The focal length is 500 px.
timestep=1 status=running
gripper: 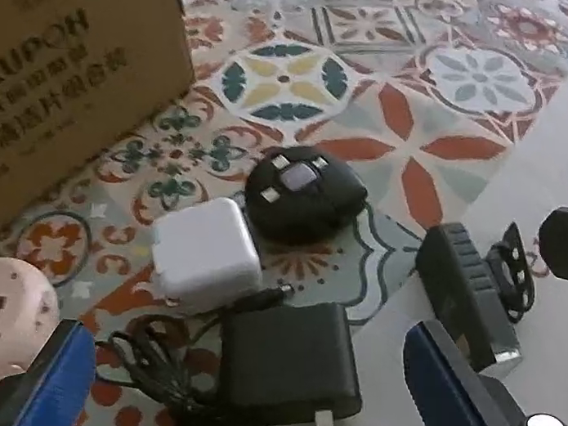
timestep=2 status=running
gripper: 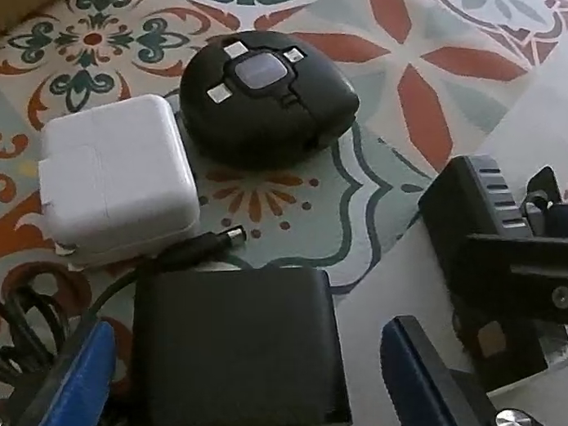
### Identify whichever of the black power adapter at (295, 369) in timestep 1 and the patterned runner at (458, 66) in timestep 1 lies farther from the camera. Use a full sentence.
Out of the black power adapter at (295, 369) in timestep 1 and the patterned runner at (458, 66) in timestep 1, the one further from the camera is the patterned runner.

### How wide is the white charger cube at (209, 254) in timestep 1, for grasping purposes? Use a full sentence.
The white charger cube at (209, 254) in timestep 1 is approximately 0.046 meters in width.

